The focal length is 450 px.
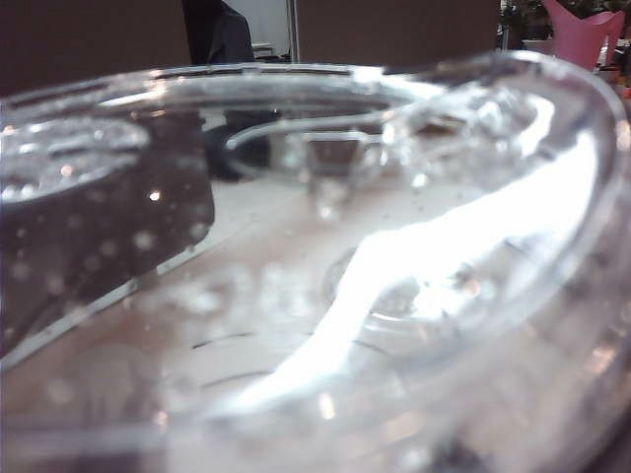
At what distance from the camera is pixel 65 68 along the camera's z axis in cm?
35.5

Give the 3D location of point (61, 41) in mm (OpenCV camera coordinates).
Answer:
(-202, -151, 346)

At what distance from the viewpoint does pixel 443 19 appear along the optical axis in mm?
913

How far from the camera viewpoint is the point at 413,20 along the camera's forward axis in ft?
2.707

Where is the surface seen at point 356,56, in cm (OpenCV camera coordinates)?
(5.2, -29.0, 71.9)

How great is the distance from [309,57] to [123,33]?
11.92 inches

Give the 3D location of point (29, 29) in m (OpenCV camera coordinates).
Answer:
(-0.217, -0.154, 0.329)

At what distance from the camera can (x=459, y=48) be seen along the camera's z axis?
39.72 inches

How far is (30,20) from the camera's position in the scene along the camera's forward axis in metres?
0.327

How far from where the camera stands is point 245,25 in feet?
5.296

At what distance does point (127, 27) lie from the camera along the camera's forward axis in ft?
1.242

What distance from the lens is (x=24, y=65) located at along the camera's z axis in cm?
33.4

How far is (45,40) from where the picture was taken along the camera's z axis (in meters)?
0.339
